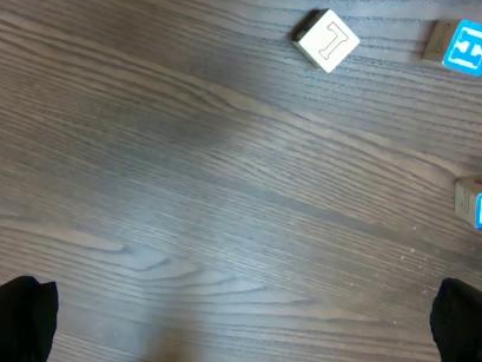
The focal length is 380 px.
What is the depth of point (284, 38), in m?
0.281
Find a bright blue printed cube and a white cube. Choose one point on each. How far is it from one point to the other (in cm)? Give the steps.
Bright blue printed cube: at (464, 41), depth ≈ 25.1 cm
White cube: at (328, 40), depth ≈ 25.3 cm
Gap in the image plane ≈ 9.1 cm
Depth gap = 25.3 - 25.1 = 0.2 cm
Total distance = √(gap in the image plane² + depth gap²) = √(9.1² + 0.2²) = 9.1 cm
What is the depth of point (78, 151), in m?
0.313
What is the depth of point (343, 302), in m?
0.361
